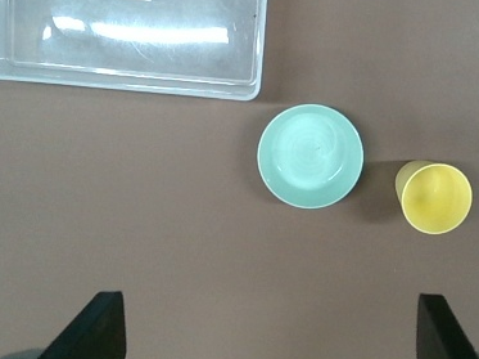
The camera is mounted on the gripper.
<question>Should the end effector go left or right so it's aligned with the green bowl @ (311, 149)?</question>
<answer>right</answer>
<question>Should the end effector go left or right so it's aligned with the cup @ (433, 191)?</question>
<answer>right</answer>
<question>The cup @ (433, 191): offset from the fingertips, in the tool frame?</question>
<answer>right: 0.157 metres, down: 0.034 metres, forward: 0.392 metres</answer>
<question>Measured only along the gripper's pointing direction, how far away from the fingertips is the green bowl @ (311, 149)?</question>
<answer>roughly 0.445 metres</answer>
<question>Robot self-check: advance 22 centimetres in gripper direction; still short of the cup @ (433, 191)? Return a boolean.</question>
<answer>true</answer>
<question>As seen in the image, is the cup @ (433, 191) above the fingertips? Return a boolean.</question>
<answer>true</answer>
